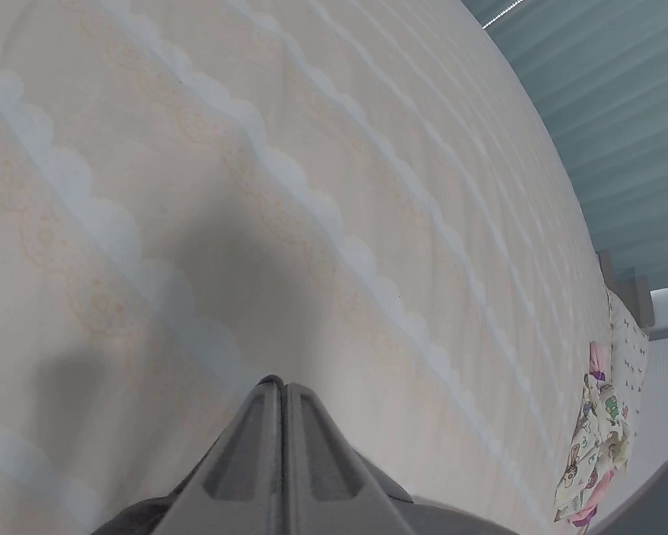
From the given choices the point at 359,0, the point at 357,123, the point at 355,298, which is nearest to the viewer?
the point at 355,298

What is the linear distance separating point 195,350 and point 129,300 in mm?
29

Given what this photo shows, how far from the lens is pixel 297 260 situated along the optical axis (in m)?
0.123

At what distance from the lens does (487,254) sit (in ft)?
0.797

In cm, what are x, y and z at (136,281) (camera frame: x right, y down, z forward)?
(-6.6, 0.6, 8.1)

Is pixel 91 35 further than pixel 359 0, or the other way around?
pixel 359 0

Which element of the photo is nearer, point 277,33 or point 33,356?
point 33,356

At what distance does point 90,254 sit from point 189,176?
0.048 m

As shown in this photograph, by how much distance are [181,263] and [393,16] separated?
360 mm

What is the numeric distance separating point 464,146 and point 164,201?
278mm

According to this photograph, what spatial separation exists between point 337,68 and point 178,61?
11.0 cm

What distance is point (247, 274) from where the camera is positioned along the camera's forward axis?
10.7 cm

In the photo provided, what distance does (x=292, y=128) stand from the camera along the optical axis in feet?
0.440

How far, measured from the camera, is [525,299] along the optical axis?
0.953 feet

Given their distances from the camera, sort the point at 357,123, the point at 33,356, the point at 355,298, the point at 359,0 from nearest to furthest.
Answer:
the point at 33,356 → the point at 355,298 → the point at 357,123 → the point at 359,0

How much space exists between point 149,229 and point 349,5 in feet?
0.918

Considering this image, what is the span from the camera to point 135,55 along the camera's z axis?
8.7 centimetres

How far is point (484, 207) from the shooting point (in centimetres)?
26.0

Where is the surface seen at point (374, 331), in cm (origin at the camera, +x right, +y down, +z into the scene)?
(2.1, 3.2, 14.4)

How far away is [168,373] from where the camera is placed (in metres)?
0.084

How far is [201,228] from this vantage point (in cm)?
9.8

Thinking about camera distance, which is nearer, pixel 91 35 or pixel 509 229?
pixel 91 35

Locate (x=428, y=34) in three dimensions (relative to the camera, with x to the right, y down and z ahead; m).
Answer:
(0.144, -0.312, 0.314)
